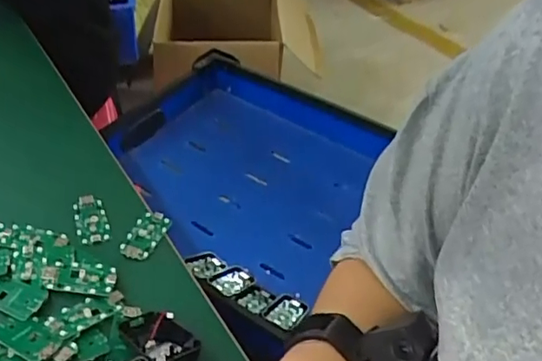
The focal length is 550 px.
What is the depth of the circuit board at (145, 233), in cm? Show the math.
Edges: (161, 212), (128, 258)
Real size ~ 5.6 cm
Apparent size = sqrt((161 - 128)**2 + (258 - 212)**2) = 57 px
Depth = focal length * real size / apparent size = 550 * 5.6 / 57 = 54.0 cm
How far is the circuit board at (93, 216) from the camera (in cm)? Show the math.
Edges: (91, 194), (91, 244)
Real size ~ 5.1 cm
Apparent size = 244 - 194 = 50 px
Depth = focal length * real size / apparent size = 550 * 5.1 / 50 = 56.1 cm
